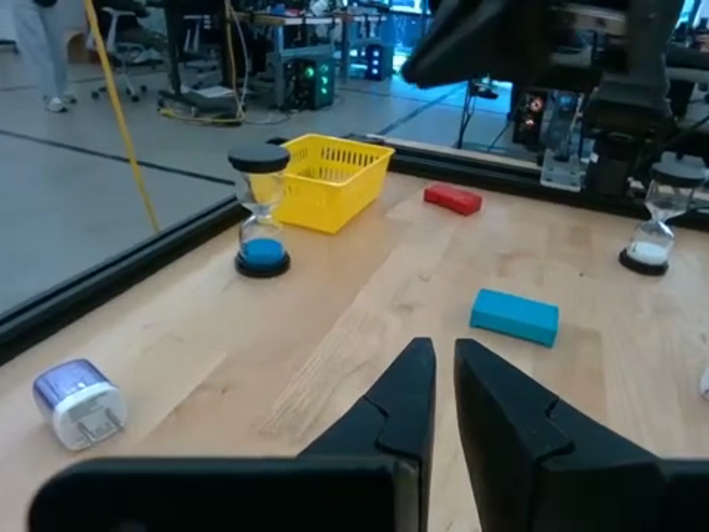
Prompt: Tell which is farther away: point (211, 40) or the blue rectangle seen at (514, 315).
Response: point (211, 40)

Prompt: depth check: point (288, 209) vs point (74, 290), which is farther
Response: point (288, 209)

Prompt: Which one is farther, camera-wise: point (485, 215) or point (641, 383)?
Response: point (485, 215)

Prompt: How far away from the viewer does point (647, 380) sit?
Response: about 30.4 cm

Prompt: How far back from the lens is point (45, 309)?
Response: about 32.1 cm

Prompt: What's the spatial distance between point (288, 209) and the blue rectangle seen at (514, 315)?
Response: about 24.6 cm

